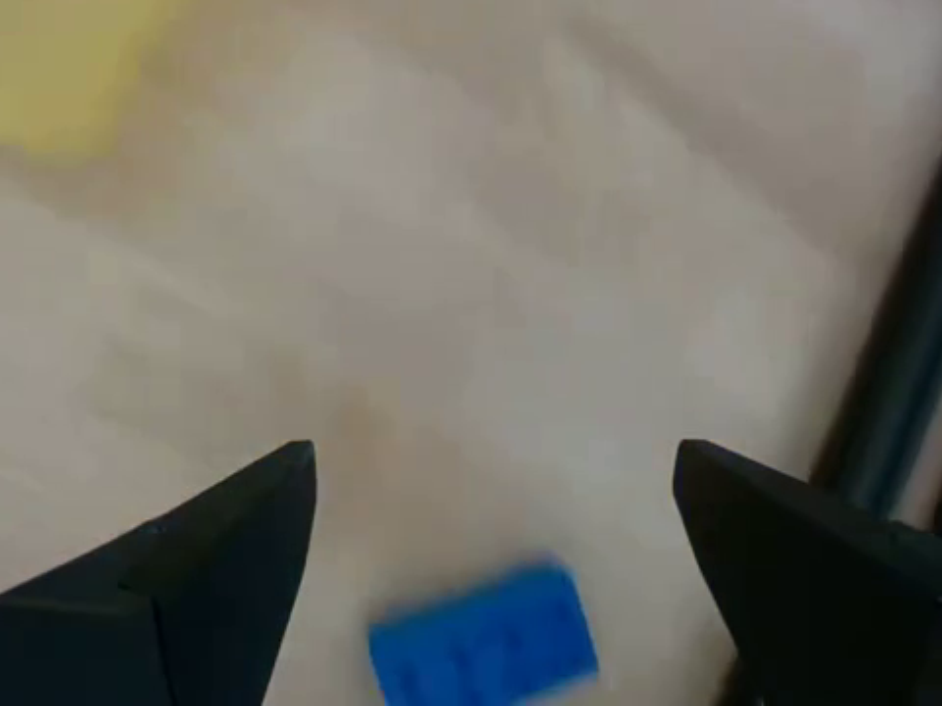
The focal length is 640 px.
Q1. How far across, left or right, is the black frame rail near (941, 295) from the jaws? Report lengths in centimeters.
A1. Just about 16.6 centimeters to the right.

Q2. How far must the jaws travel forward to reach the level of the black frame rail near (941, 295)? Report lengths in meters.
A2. About 0.118 meters.

